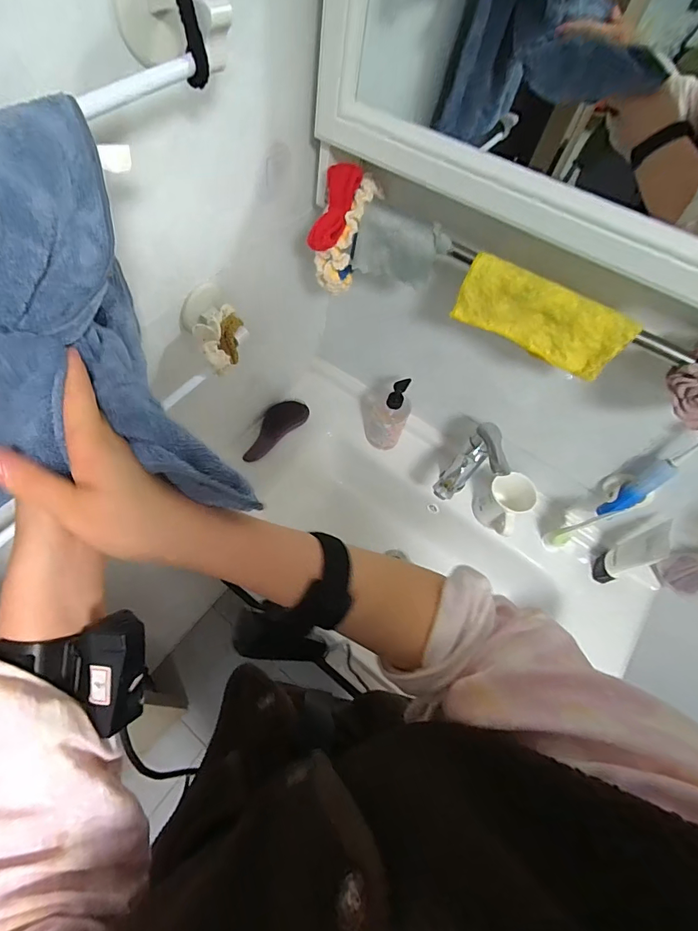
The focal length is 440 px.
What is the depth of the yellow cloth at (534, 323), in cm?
55.0
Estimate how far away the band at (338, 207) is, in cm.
57.7
